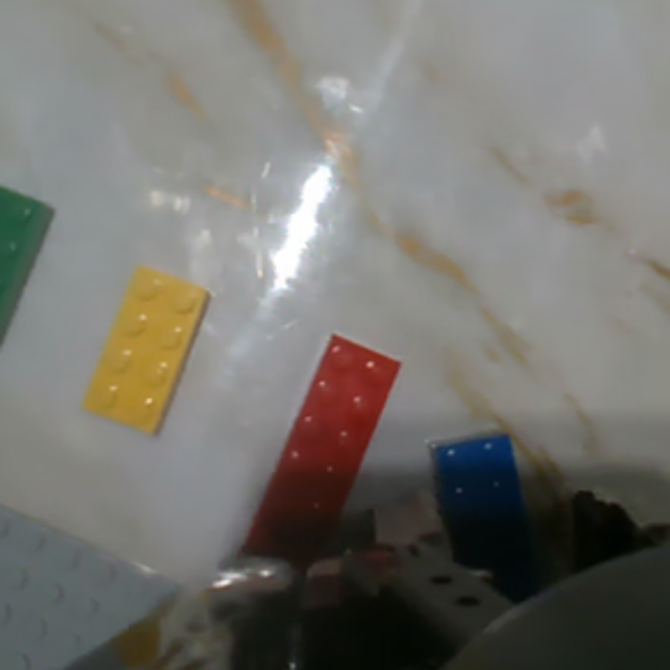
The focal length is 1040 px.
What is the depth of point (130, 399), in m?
0.216
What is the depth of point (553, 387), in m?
0.227
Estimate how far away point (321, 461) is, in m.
0.221
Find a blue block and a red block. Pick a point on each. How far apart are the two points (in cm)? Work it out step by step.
Blue block: at (480, 486), depth ~ 20.8 cm
Red block: at (295, 523), depth ~ 22.1 cm
Difference in the image plane ~ 3.9 cm
Depth difference = 22.1 - 20.8 = 1.3 cm
Straight-line distance = sqrt(difference in the image plane**2 + depth difference**2) = sqrt(3.9**2 + 1.3**2) = 4.1 cm
